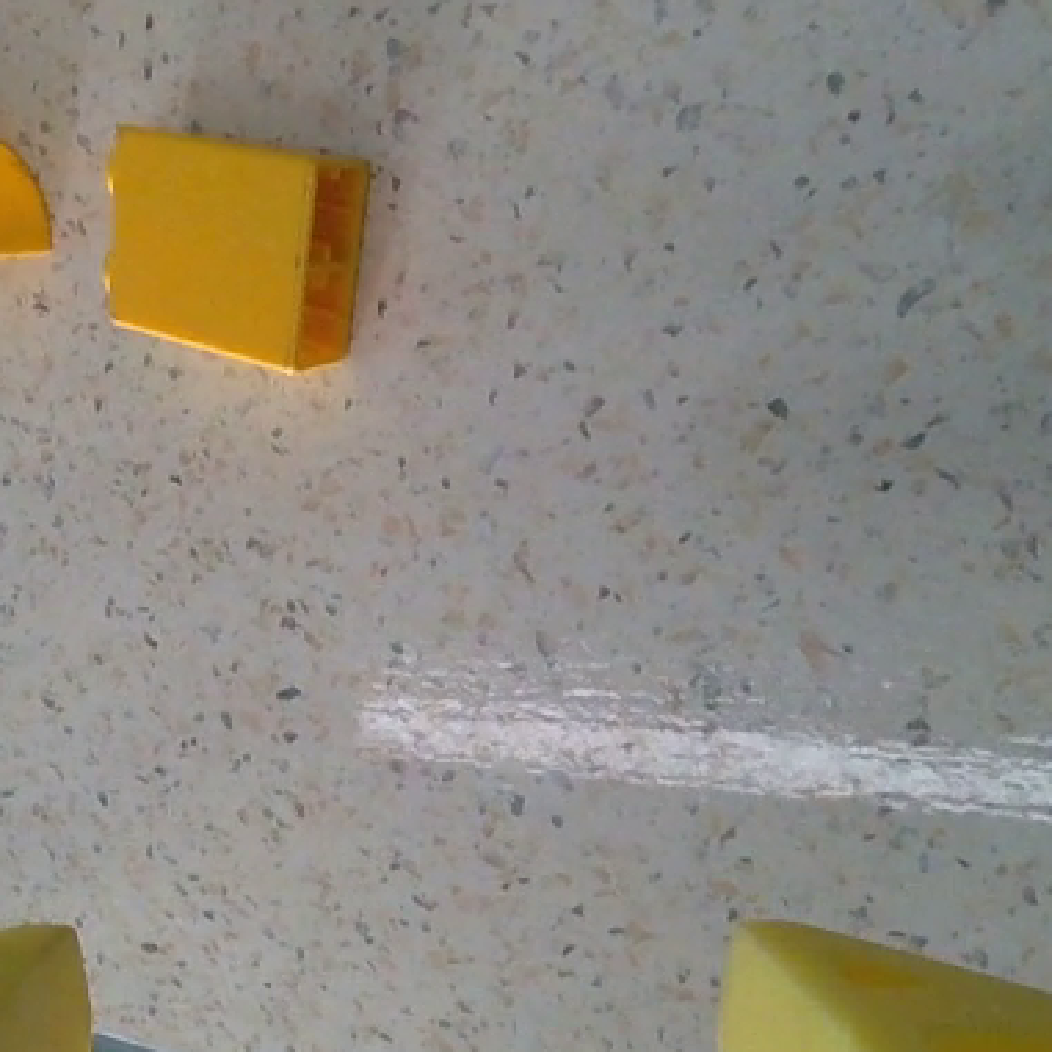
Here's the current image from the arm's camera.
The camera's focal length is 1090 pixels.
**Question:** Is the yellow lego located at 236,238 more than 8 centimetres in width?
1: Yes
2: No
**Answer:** 2

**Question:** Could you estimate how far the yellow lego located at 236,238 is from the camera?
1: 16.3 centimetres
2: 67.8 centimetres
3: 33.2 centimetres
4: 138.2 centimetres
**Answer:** 1

